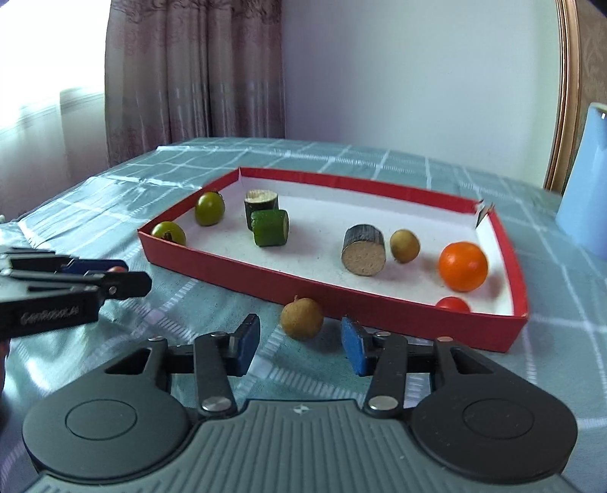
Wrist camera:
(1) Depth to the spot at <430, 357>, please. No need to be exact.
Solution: ~8 cm
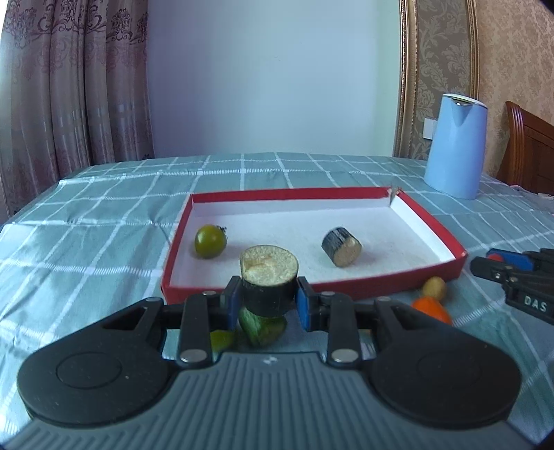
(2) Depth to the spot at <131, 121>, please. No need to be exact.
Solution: ~111 cm
